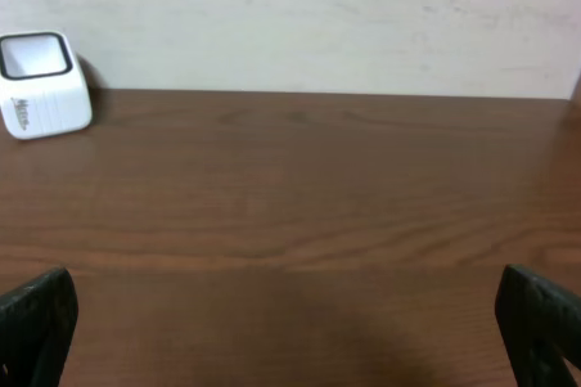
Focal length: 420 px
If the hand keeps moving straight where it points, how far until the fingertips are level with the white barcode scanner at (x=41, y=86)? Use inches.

14.1 in

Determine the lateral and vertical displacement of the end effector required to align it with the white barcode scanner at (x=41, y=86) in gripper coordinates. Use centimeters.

25.9 cm left, 4.7 cm down

